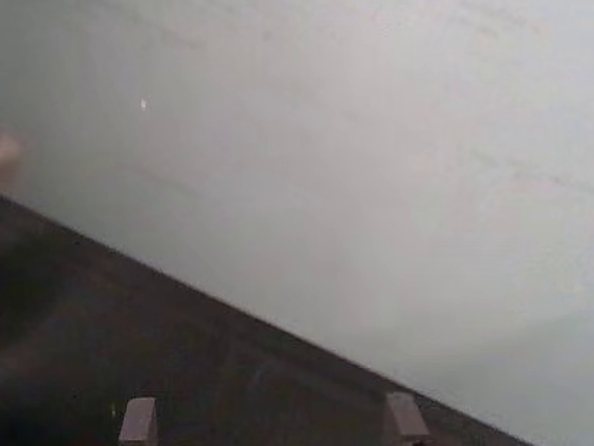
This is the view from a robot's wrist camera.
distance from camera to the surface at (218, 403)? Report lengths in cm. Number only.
35.6

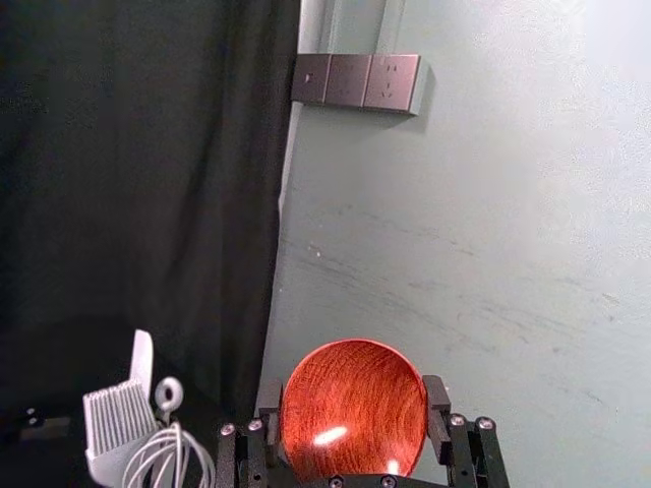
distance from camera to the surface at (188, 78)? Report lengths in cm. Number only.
71.1

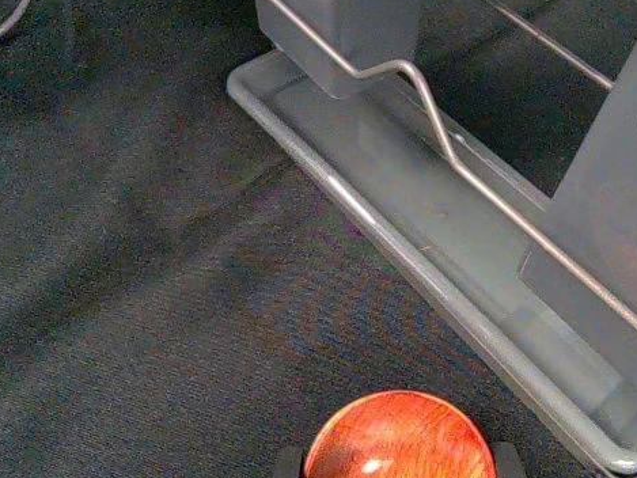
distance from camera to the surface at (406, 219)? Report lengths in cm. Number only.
21.8

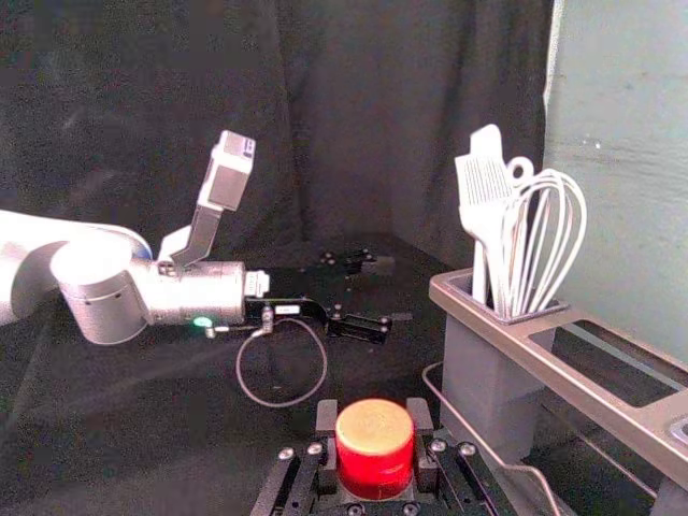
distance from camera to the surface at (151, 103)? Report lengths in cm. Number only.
68.7

